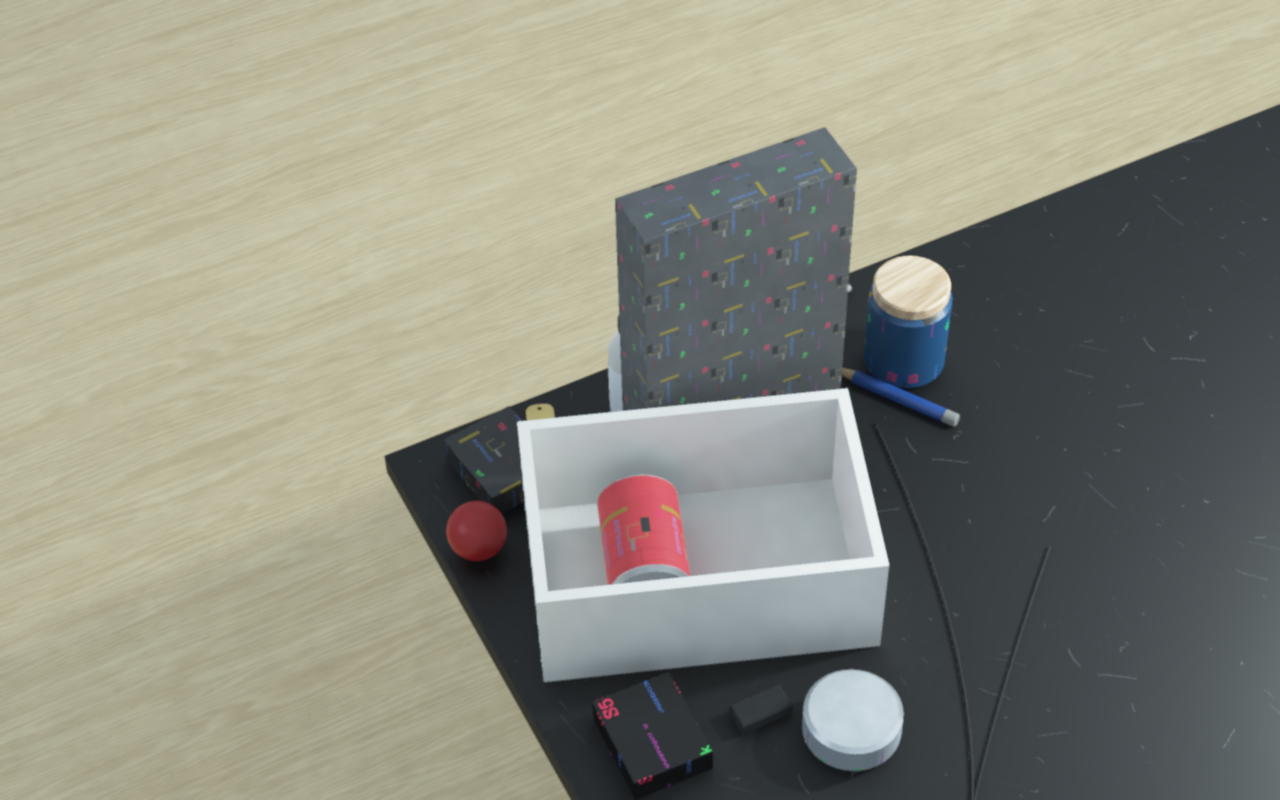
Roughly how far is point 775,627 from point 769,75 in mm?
1808

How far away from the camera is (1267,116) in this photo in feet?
7.994

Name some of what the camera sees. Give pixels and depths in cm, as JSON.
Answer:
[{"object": "can", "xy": [852, 720], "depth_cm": 190.7}, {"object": "box", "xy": [737, 277], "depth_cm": 196.2}]

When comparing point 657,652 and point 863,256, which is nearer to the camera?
point 657,652

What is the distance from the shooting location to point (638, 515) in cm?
200.1

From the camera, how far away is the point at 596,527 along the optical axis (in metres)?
2.086

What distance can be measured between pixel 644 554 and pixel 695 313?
0.709 ft

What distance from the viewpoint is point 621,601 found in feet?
6.239

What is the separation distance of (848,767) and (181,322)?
167.2 cm

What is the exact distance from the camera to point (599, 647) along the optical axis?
1.949m

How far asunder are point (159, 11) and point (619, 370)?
1.922 metres

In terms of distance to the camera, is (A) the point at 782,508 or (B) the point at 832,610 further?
(A) the point at 782,508

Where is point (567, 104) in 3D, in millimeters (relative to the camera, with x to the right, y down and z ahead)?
(-115, -470, 3577)

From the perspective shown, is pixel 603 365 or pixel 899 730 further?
pixel 603 365

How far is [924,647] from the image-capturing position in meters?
1.996

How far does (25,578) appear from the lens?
298.9cm

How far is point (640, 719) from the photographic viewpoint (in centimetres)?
192.0

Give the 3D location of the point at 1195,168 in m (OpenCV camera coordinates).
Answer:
(0.589, -0.246, 2.386)
